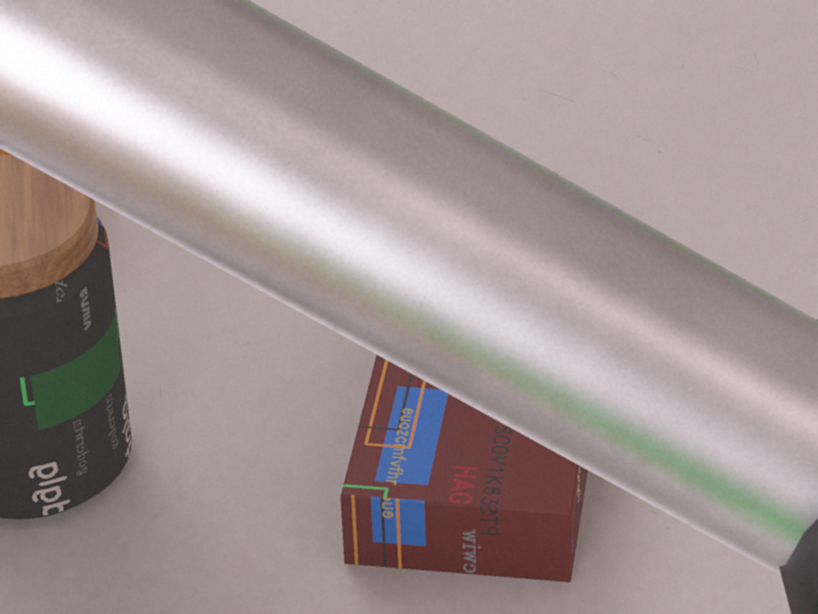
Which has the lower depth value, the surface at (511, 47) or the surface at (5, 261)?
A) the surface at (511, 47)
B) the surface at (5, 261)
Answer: B
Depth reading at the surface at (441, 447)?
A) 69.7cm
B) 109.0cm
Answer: B
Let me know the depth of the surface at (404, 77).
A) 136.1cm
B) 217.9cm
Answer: A
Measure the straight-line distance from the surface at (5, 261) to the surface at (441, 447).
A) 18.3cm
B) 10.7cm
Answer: A
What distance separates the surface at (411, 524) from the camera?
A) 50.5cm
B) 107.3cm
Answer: B
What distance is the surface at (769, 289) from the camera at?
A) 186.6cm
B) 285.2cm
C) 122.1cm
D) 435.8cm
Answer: C
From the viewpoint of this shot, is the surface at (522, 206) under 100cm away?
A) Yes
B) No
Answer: A
